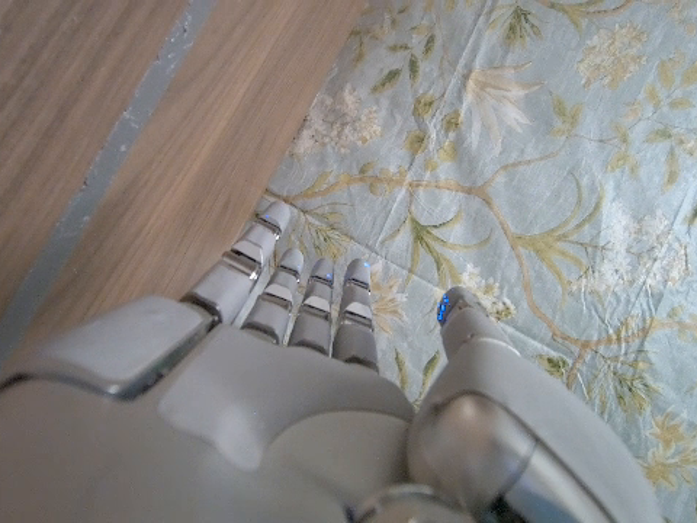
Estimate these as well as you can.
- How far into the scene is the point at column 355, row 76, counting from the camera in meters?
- roughly 0.476 m
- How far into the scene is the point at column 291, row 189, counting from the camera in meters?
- roughly 0.455 m
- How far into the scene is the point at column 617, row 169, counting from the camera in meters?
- roughly 0.436 m
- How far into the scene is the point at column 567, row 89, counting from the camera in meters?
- roughly 0.445 m
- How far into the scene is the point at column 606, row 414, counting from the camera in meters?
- roughly 0.434 m
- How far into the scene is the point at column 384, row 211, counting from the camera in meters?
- roughly 0.447 m
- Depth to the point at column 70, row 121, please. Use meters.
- roughly 0.157 m
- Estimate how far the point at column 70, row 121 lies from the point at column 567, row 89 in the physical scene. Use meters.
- roughly 0.532 m
